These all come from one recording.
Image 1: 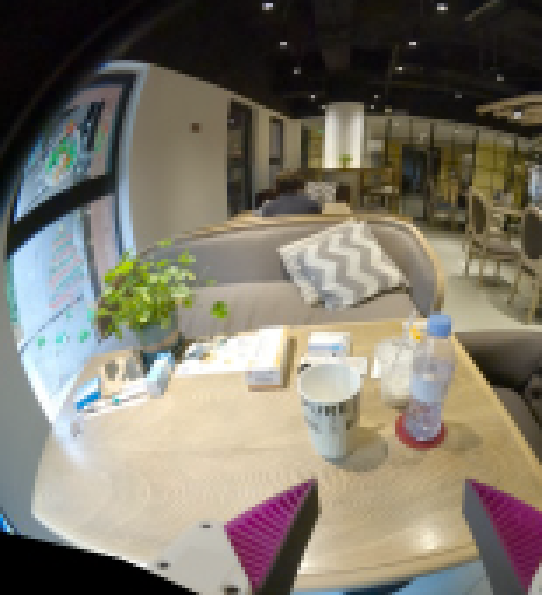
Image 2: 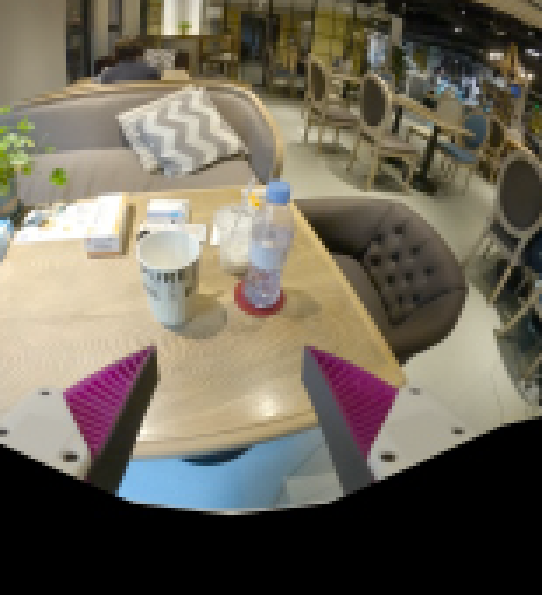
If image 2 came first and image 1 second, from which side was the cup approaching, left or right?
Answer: left
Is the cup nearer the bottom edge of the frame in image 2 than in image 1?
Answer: no
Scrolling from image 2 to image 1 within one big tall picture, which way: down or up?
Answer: up
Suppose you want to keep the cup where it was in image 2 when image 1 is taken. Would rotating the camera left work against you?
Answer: yes
